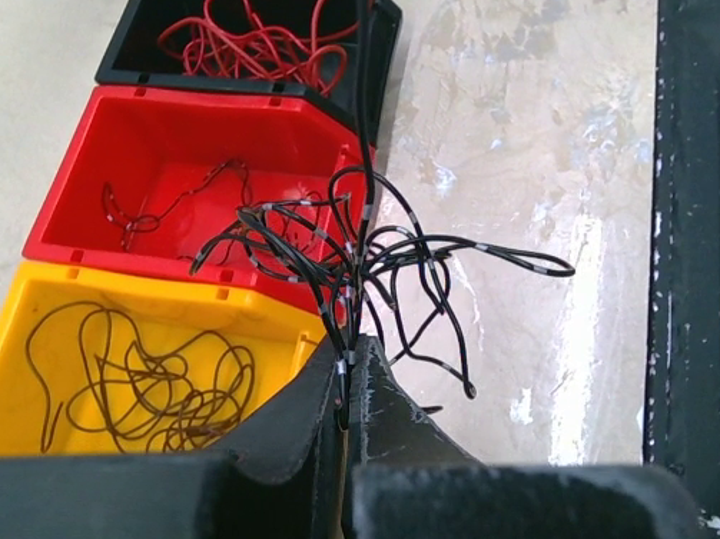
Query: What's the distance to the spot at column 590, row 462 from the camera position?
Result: about 31.6 centimetres
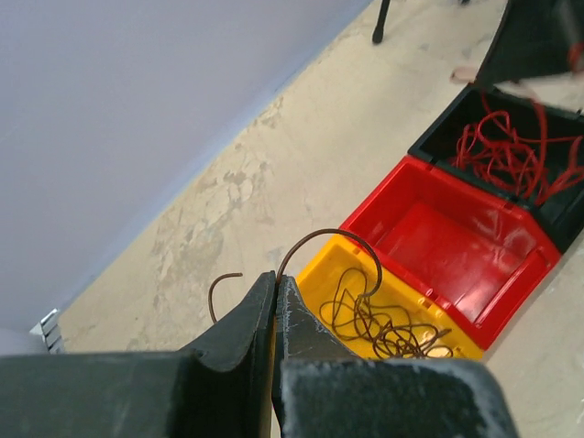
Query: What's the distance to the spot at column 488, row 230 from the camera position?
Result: about 38.3 centimetres
